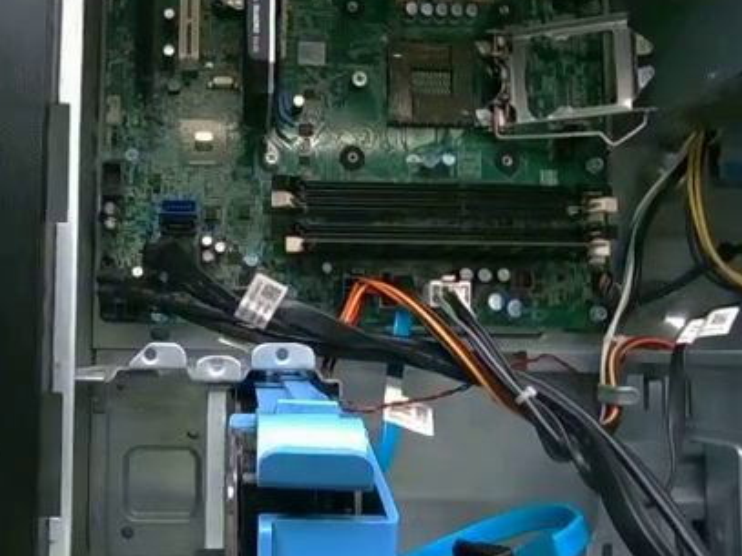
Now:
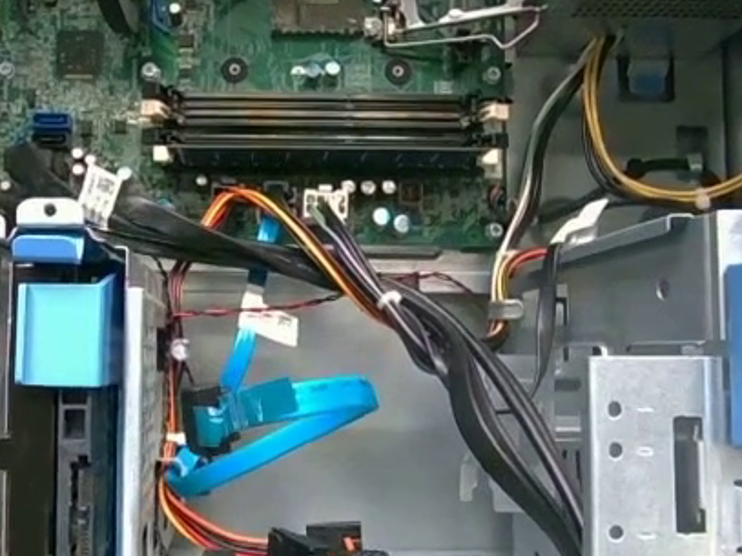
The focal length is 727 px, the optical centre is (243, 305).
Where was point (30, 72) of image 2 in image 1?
[154, 157]
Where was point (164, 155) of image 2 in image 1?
[297, 247]
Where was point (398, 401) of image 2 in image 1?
[504, 471]
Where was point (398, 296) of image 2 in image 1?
[534, 391]
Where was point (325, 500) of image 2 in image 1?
out of view
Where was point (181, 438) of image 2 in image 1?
hidden
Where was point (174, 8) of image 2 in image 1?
[298, 100]
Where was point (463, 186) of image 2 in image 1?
[569, 271]
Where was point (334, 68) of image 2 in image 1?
[450, 159]
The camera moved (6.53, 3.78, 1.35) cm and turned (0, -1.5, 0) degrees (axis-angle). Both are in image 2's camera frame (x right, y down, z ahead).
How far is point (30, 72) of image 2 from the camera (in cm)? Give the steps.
Match in image 1: (154, 157)
Lens distortion: small
Corrected for the turn = (154, 157) rotated by (0, 1.5, 0) degrees = (173, 157)
Shift in x = 173 − 30 = 143 px
Pixels from centre = 173 − 243 = -70 px
Depth = (focal length × move right − pixels from centre × move ahead) / shift = (727 × 6.53 − (-70) × 1.35) / 143 = (4747.31 − (-94.5)) / 143 = 4841.81 / 143 = 33.9 cm
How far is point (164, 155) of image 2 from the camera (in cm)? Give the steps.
Match in image 1: (297, 247)
Lens distortion: small
Corrected for the turn = (297, 247) rotated by (0, 1.5, 0) degrees = (316, 247)
Shift in x = 316 − 164 = 152 px
Pixels from centre = 316 − 243 = 73 px
Depth = (focal length × move right − pixels from centre × move ahead) / shift = (727 × 6.53 − 73 × 1.35) / 152 = (4747.31 − 98.55) / 152 = 4648.76 / 152 = 30.6 cm
